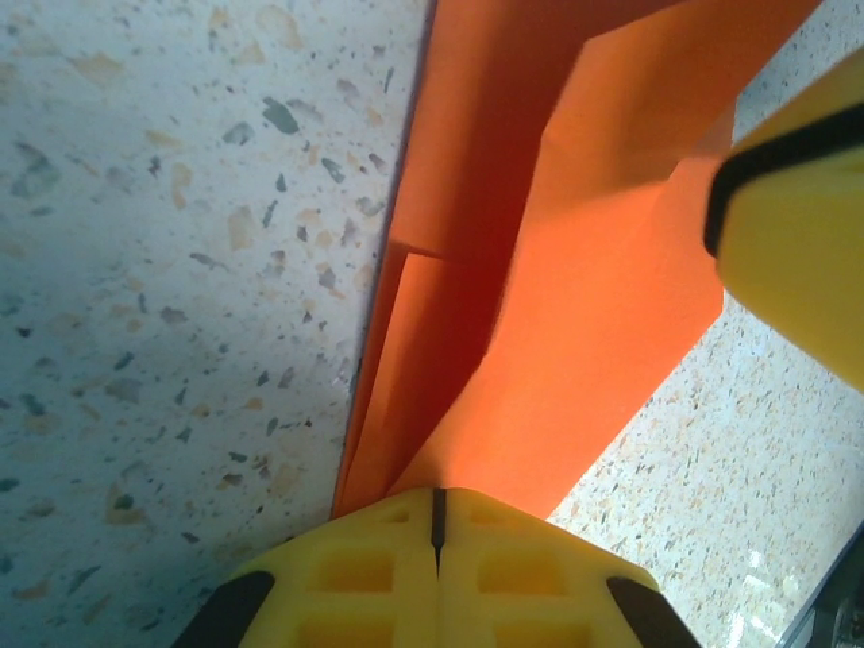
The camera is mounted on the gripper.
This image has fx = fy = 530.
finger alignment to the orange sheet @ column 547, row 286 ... Right by 1.9 centimeters, then up by 3.6 centimeters
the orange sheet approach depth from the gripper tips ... 1.9 centimeters
